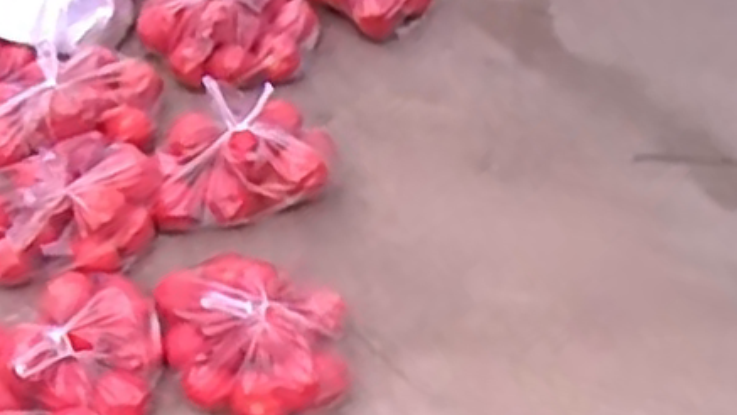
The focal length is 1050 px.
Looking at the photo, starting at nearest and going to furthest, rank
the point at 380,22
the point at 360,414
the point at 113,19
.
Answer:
the point at 360,414 < the point at 380,22 < the point at 113,19

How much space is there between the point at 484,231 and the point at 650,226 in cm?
26.6

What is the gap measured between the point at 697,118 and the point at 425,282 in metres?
0.574

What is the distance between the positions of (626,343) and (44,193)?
995 mm

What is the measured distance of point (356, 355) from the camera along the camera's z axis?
157.5 cm

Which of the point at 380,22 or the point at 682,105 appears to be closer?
the point at 682,105

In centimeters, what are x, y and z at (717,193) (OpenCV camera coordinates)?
(57.6, -2.4, 175.1)

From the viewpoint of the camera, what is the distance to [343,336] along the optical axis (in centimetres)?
158.2

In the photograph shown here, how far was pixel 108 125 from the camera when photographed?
6.915ft

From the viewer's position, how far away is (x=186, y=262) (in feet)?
5.963

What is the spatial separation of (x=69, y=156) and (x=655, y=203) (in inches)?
41.10

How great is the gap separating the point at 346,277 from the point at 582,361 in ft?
1.318

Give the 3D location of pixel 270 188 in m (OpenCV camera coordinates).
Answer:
(-0.170, -0.034, 1.805)

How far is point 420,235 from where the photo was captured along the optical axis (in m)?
1.745

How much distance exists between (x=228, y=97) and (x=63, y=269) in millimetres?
431

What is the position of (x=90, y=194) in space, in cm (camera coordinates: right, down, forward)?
(-49.0, -2.2, 182.1)

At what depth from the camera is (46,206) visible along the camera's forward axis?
1769mm

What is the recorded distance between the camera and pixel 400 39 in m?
2.130

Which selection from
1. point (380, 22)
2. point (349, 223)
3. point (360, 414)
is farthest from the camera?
point (380, 22)

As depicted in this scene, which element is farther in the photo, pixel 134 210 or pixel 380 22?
pixel 380 22

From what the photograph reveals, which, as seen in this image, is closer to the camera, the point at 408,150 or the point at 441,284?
the point at 441,284

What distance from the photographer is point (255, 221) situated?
5.955 feet

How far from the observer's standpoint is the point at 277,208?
70.44 inches
